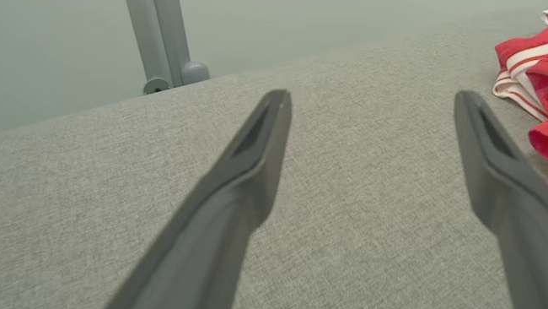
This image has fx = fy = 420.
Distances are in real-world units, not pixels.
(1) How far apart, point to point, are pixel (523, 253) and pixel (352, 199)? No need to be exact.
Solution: 6 inches
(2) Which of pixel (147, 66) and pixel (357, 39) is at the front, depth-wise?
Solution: Pixel (147, 66)
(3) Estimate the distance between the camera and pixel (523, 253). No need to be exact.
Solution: 3 inches
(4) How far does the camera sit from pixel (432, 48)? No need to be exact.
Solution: 15 inches
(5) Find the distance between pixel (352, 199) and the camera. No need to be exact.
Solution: 9 inches
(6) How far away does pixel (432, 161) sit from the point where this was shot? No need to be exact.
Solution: 9 inches
